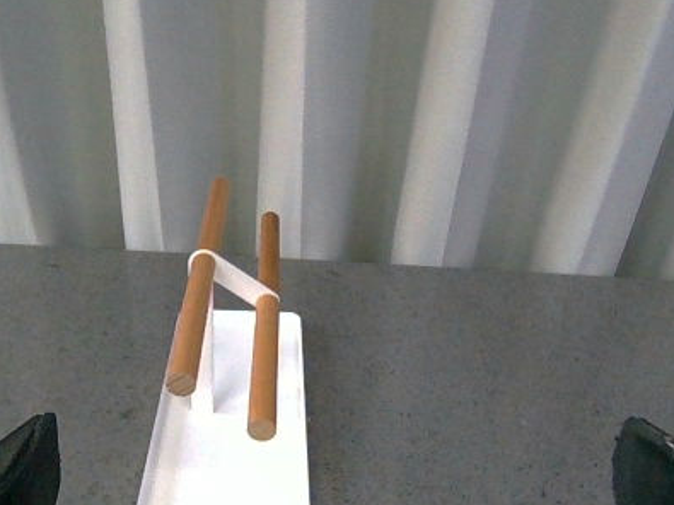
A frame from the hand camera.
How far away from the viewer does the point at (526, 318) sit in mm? 654
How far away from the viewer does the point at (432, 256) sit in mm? 730
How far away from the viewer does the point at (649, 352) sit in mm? 623
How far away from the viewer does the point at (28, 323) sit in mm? 573
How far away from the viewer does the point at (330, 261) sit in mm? 721
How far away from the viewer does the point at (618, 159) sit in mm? 679
